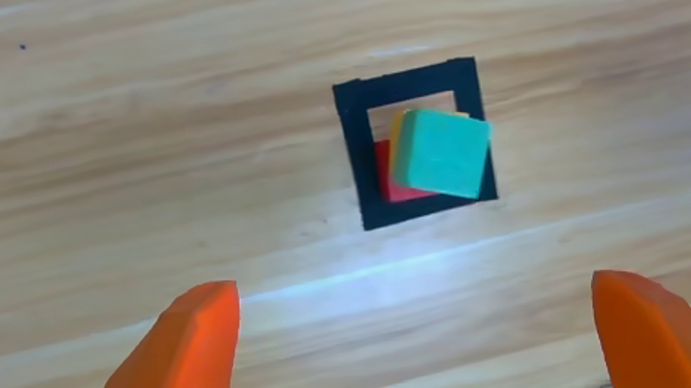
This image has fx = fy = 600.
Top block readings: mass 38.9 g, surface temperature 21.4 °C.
Is the green cube at (441, 152) small enough across to fit a 1.1 inches opening? Write 1 for yes and 0 for no.
Answer:
0
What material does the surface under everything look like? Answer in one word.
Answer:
Wood
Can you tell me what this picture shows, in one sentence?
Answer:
A small stack of coloured blocks sits inside a square outline on a wood-grain surface, with two orange gripper fingers at the lower edges of the view.
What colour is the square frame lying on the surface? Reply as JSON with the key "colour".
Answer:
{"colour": "black"}
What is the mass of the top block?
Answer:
38.9 g
